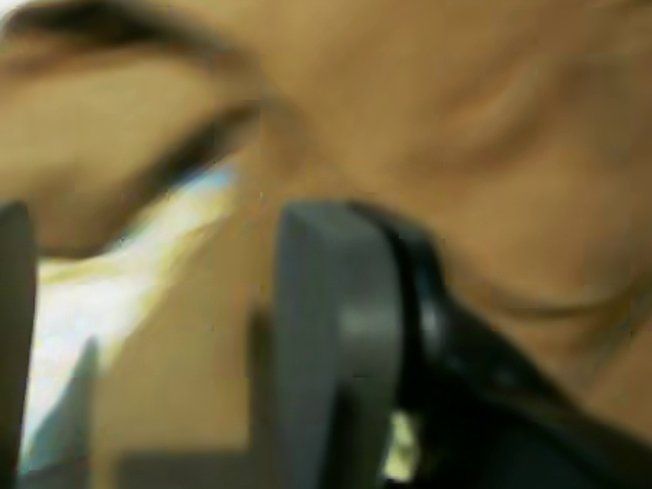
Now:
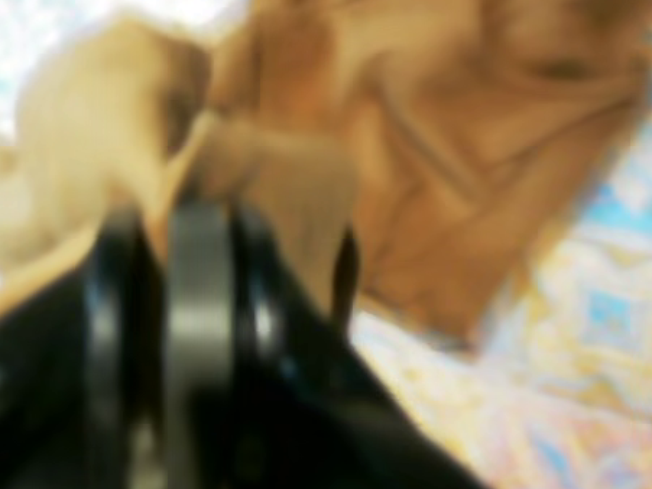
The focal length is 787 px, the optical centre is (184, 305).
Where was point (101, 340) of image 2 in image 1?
moved
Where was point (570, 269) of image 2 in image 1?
out of view
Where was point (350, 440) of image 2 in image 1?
on the gripper
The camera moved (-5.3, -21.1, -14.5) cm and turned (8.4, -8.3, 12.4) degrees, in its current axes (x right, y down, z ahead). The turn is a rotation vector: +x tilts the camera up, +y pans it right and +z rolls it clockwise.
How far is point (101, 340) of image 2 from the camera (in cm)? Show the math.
Match in image 1: it moved, so can't triangulate
Depth ≈ 9.2 cm
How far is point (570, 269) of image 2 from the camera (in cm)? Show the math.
Match in image 1: out of view, so can't triangulate
Depth ≈ 39.9 cm
